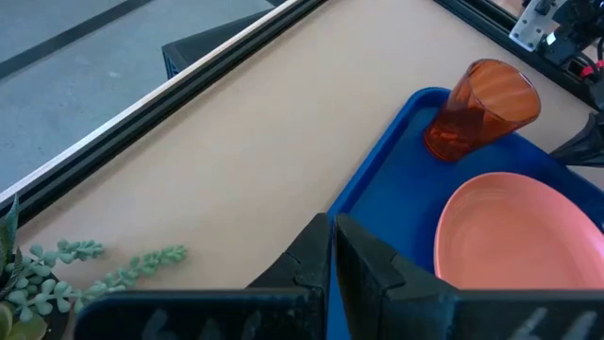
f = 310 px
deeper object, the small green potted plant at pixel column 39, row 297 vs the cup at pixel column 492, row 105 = cup
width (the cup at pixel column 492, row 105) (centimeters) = 9.1
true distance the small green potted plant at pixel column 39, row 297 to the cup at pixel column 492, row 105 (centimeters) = 54.2
